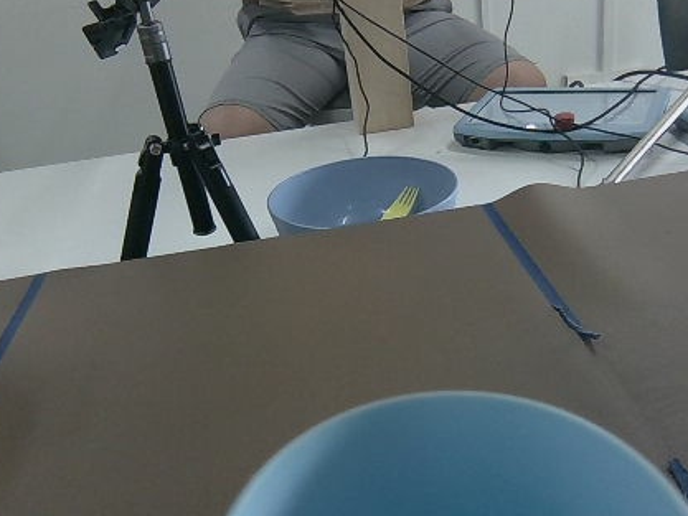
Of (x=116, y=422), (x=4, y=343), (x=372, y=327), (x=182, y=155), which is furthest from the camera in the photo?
(x=182, y=155)

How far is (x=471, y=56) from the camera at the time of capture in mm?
1462

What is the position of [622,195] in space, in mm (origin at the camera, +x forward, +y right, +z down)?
(673, 250, -56)

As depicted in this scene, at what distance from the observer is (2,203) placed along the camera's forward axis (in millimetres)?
1189

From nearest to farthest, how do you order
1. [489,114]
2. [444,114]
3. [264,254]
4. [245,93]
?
[264,254] → [489,114] → [444,114] → [245,93]

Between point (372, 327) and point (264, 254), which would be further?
point (264, 254)

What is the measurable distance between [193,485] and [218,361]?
118mm

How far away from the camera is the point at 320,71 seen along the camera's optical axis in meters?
1.55

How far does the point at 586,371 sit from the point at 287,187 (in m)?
0.45

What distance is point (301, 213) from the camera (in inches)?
32.68

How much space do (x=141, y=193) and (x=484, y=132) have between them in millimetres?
573

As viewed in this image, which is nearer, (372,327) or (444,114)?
(372,327)

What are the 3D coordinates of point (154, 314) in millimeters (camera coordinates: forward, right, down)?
(597, -145, 43)

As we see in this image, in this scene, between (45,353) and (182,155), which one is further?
(182,155)

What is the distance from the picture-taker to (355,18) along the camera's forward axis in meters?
1.20

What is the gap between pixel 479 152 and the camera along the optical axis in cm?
111.7

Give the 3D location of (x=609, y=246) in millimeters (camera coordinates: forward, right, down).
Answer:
(593, 210, -9)

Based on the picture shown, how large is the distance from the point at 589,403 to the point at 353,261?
9.96 inches

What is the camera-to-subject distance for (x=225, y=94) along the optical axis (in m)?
1.44

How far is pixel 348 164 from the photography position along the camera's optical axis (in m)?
0.88

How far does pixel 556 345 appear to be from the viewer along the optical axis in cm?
48.7

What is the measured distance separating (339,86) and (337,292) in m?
1.08

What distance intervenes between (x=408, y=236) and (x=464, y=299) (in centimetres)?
11.9
